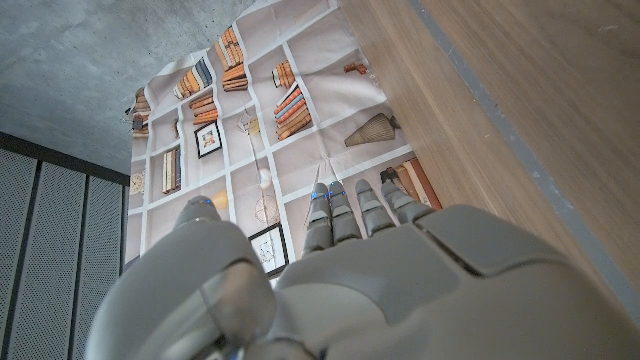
| the spot at 265,207 distance to camera | 0.572m |
| farther of the spot at 458,200 and the spot at 486,73 | the spot at 458,200 |
| distance camera to the spot at 228,119 | 0.727m |
| farthest of the spot at 206,119 and the spot at 109,271 | the spot at 109,271 |
| the spot at 91,177 depth estimate | 1.267m |
| the spot at 265,207 / the spot at 228,119 distance | 0.333m |
